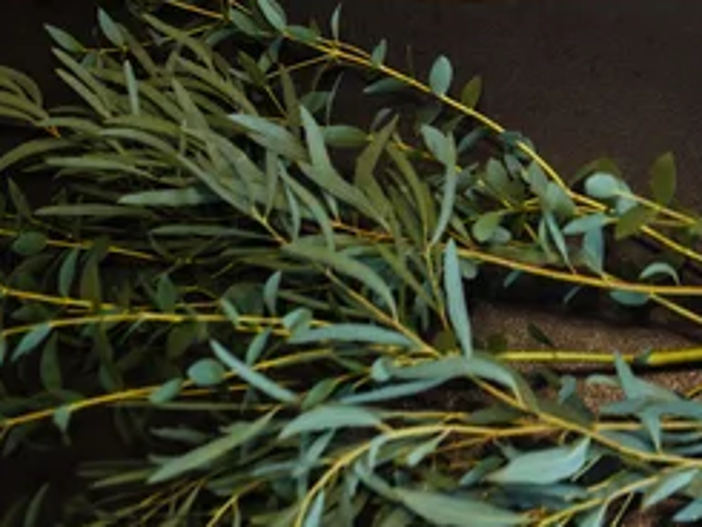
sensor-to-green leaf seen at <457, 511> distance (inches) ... 45.8
